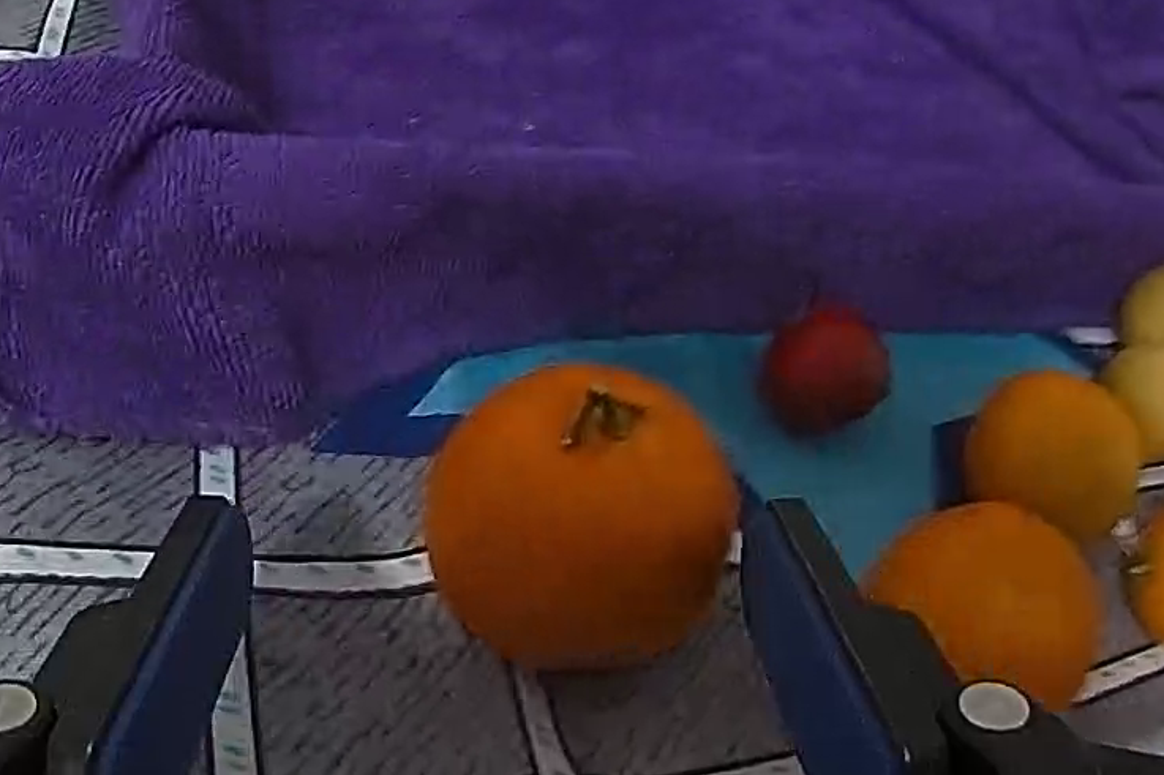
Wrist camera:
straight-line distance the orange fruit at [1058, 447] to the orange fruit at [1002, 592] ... 39 mm
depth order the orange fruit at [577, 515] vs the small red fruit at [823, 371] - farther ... the small red fruit
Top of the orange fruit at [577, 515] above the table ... 32 mm
